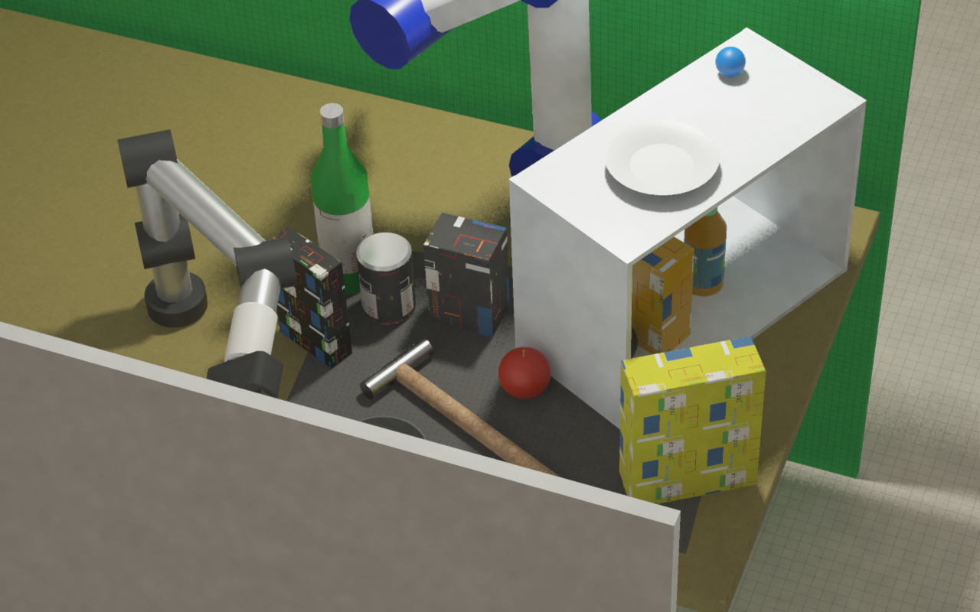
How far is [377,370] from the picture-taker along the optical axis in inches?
114.49

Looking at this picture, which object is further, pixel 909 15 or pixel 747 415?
pixel 909 15

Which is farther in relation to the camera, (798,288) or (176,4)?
(176,4)

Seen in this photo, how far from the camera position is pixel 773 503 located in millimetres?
3557

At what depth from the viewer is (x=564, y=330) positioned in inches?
111.31

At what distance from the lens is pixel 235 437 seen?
231.1 cm

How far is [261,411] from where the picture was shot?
226.3 cm

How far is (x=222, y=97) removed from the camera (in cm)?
334.7

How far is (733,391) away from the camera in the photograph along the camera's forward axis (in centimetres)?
263.9

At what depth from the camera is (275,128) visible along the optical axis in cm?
329.2

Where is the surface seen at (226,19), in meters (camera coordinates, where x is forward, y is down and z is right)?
(3.401, -0.444, -0.408)

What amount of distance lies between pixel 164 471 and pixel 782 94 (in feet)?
3.159

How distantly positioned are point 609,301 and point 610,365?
114mm

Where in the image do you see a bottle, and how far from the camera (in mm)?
[341,196], 2910 mm

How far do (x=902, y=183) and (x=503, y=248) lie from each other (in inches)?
54.71

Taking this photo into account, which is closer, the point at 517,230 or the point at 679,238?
the point at 517,230

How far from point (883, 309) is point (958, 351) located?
0.512 feet

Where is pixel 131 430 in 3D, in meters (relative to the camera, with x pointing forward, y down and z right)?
(2.376, 0.135, -0.388)
